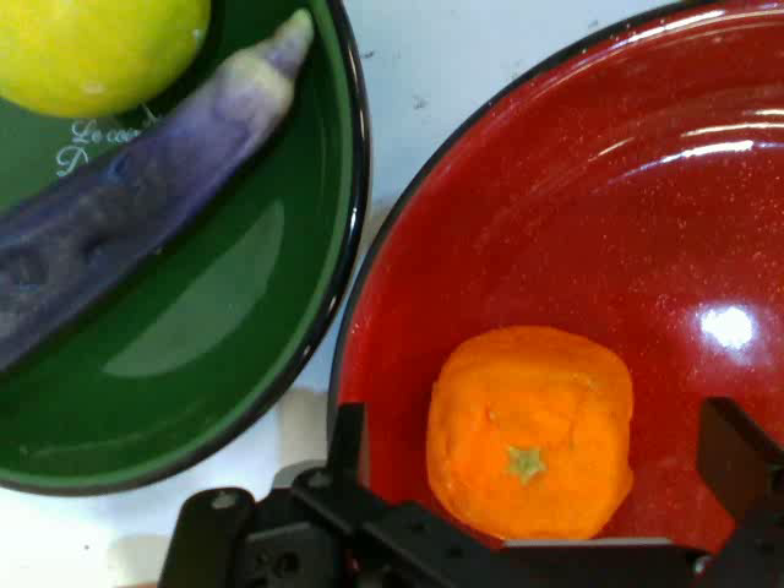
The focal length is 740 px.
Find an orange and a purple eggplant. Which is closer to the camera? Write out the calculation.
Orange: pixel (529, 429), depth ≈ 19.4 cm
Purple eggplant: pixel (135, 197), depth ≈ 23.5 cm
Depths: 19.4 < 23.5
Closer: orange
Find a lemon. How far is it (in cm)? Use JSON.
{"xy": [99, 50], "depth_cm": 20.9}
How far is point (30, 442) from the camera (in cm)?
26.5
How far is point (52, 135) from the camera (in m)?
0.279
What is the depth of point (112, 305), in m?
0.273
